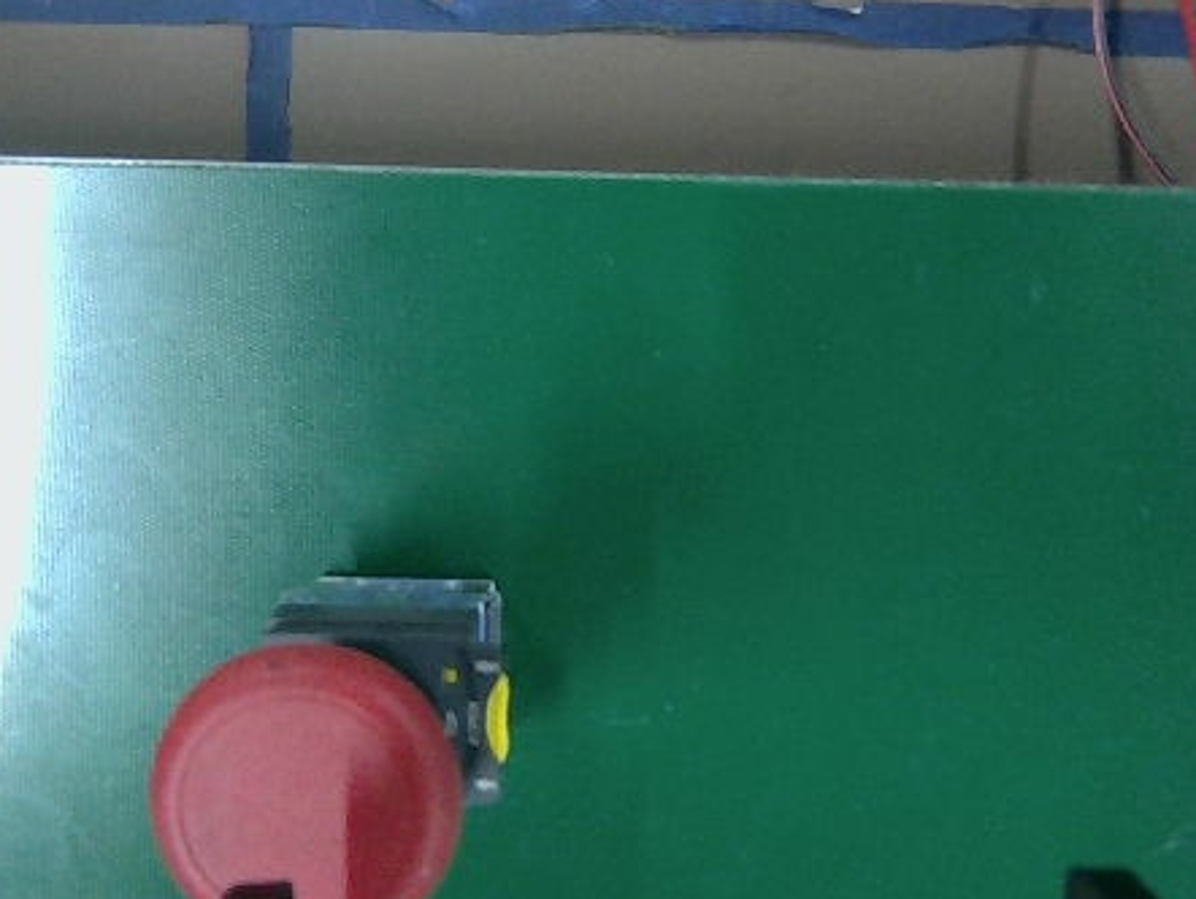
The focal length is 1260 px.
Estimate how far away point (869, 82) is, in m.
0.277
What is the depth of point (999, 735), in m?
0.221
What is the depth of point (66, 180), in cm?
21.8
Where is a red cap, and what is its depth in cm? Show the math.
Position in the image: (307, 770)
Endpoints: (165, 731), (452, 851)
Size in pixels = √((452 − 165)² + (851 − 731)²) = 311 px
True size ≈ 4.1 cm
Depth = focal length × true size ÷ size in pixels = 1260 × 4.1 ÷ 311 = 16.6 cm
